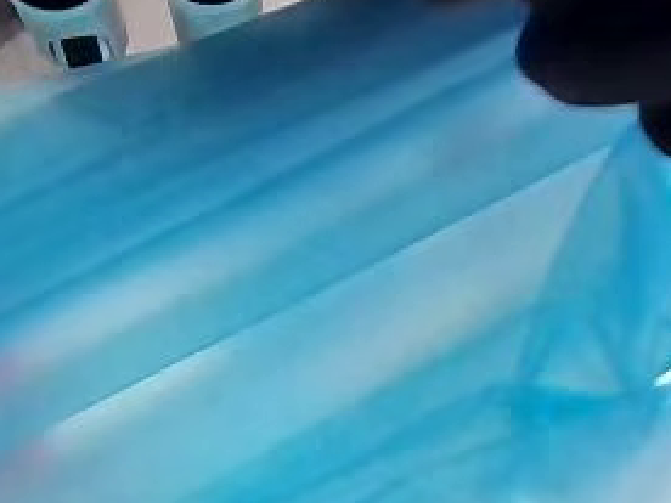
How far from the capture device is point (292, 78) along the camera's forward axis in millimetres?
111

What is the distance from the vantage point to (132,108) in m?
0.13

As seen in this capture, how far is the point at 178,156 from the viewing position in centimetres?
17.8

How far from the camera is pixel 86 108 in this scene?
5.59 inches

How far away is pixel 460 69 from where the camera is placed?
0.367 ft

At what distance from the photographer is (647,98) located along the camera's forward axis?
5.9cm
